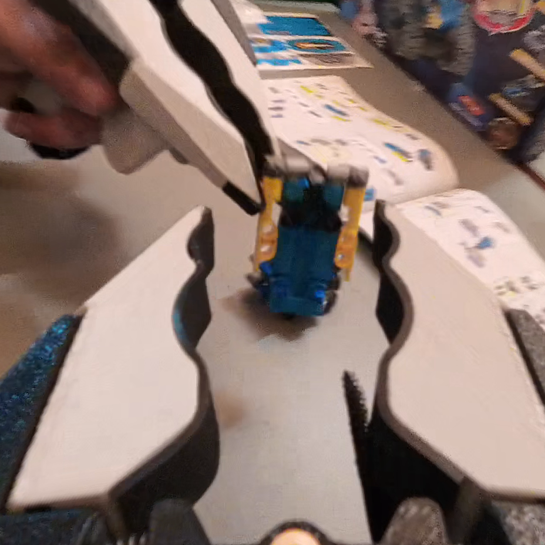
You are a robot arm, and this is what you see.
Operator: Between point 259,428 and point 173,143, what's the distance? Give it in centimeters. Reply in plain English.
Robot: The vector from point 259,428 to point 173,143 has a length of 13.4 centimetres.
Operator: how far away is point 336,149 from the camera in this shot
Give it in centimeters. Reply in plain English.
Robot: From the lens, point 336,149 is about 35.9 centimetres away.
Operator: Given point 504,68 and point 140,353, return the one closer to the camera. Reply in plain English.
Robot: Weighing point 504,68 against point 140,353 for camera distance, the nearer is point 140,353.
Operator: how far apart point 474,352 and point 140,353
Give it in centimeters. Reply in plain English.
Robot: The direct distance between point 474,352 and point 140,353 works out to 5.9 centimetres.
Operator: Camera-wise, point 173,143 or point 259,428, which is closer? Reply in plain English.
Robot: Comparing how far point 173,143 and point 259,428 are from the camera, the nearer is point 173,143.
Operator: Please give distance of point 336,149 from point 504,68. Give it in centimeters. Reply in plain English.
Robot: The real-world distance between point 336,149 and point 504,68 is approximately 19.6 centimetres.
